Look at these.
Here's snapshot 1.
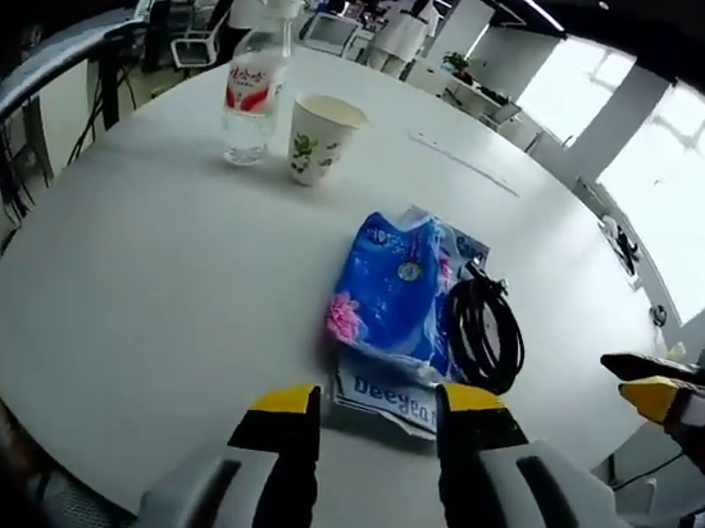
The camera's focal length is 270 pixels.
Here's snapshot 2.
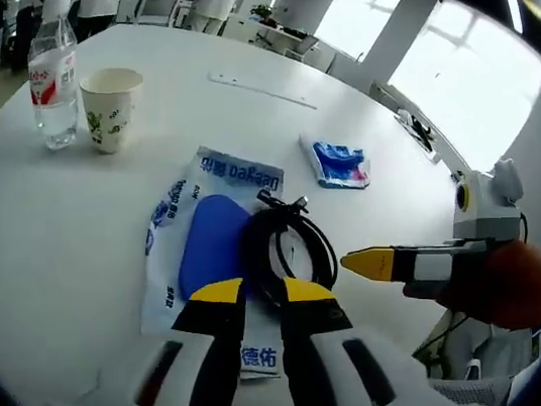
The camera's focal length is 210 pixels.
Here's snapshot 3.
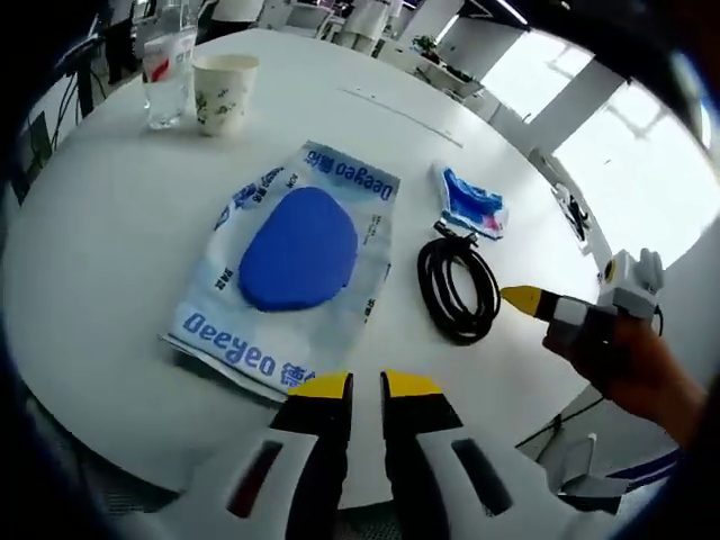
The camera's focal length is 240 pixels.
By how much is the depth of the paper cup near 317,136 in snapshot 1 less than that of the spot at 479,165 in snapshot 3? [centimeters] 24.0 cm.
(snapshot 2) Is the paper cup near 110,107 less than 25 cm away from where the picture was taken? Yes.
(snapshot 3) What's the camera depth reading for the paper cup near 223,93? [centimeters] 14.1 cm.
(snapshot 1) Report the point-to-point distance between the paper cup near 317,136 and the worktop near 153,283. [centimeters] 17.8 cm.
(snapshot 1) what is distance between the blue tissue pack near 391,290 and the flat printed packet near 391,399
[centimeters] 7.9 cm.
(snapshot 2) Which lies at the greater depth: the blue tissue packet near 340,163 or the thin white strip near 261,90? The thin white strip.
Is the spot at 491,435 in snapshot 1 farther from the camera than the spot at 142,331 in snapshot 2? No.
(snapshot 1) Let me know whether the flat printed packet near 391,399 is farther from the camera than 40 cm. No.
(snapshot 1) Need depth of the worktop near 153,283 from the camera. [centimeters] 15.4 cm.
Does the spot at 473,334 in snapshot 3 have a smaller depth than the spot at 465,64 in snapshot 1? Yes.
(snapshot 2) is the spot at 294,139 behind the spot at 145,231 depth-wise Yes.
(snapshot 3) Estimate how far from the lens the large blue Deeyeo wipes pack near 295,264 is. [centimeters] 15.6 cm.
